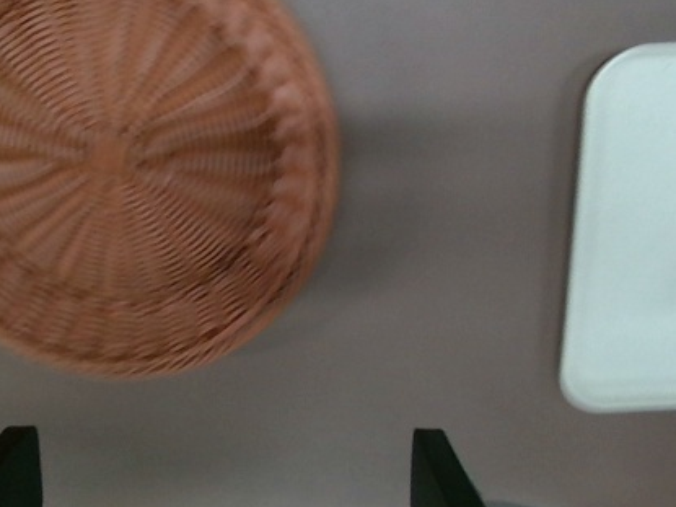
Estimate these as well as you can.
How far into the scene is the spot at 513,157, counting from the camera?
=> 17.3 inches, roughly.
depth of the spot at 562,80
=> 16.6 inches from the camera.
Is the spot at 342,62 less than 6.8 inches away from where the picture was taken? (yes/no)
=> No.
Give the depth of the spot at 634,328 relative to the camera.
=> About 19.3 inches from the camera.
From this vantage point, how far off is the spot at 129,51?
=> About 15.2 inches from the camera.
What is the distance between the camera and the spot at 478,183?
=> 17.5 inches.
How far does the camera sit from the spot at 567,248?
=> Roughly 18.3 inches.
